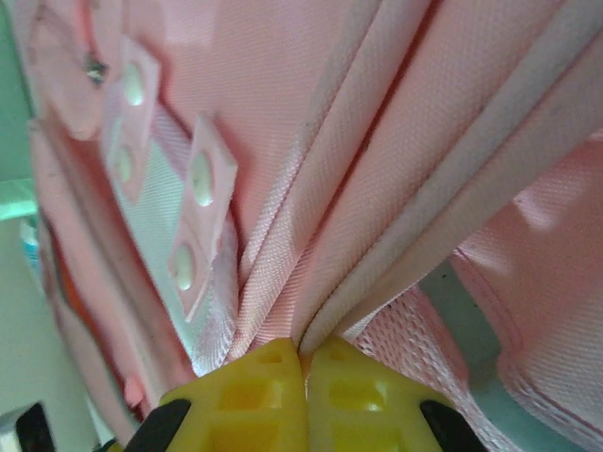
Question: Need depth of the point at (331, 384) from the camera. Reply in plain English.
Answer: Seen from the camera, the point at (331, 384) lies at a depth of 7.0 centimeters.

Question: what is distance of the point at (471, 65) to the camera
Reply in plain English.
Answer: The distance between the lens and the point at (471, 65) is 6.1 centimeters.

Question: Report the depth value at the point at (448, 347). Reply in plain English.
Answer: The distance between the lens and the point at (448, 347) is 10.5 centimeters.

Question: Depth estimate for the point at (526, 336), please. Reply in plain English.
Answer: In this image, the depth of the point at (526, 336) is roughly 9.3 centimeters.

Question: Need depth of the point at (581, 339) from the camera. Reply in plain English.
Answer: Seen from the camera, the point at (581, 339) lies at a depth of 8.3 centimeters.

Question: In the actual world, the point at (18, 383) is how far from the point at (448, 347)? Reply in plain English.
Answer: The point at (448, 347) lies at a distance from the point at (18, 383) of about 75.3 centimeters.

